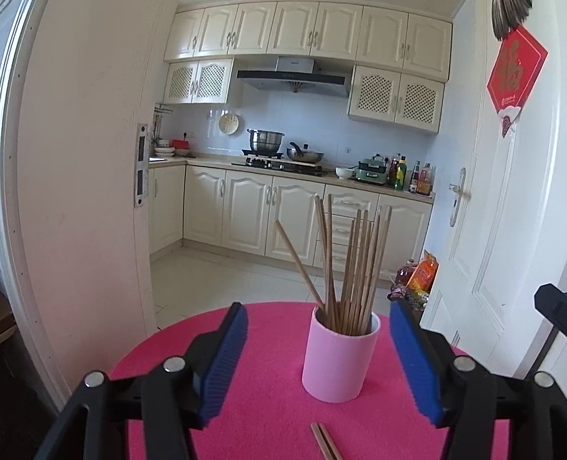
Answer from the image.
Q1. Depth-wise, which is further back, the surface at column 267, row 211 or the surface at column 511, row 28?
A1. the surface at column 267, row 211

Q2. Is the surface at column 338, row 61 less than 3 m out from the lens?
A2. yes

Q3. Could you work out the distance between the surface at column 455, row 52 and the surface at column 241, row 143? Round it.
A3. 2.1 m

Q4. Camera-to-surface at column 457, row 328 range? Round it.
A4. 0.8 m

